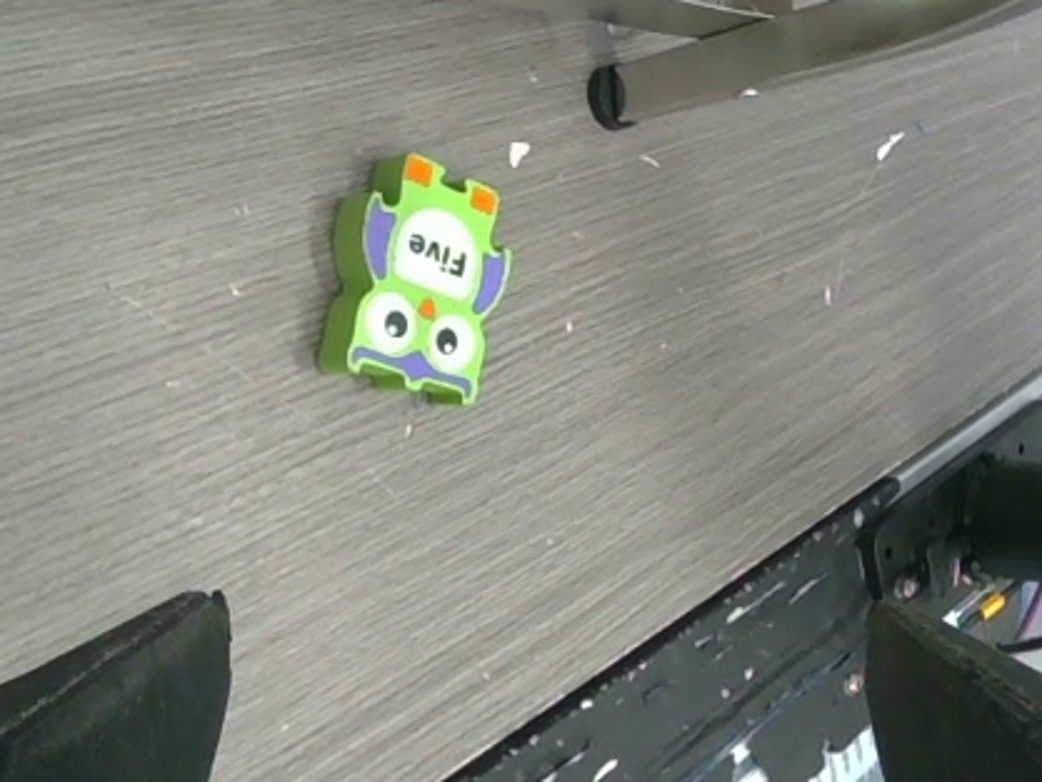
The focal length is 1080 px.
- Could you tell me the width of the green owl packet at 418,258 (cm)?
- 5.3cm
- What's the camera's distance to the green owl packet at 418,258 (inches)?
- 12.9in
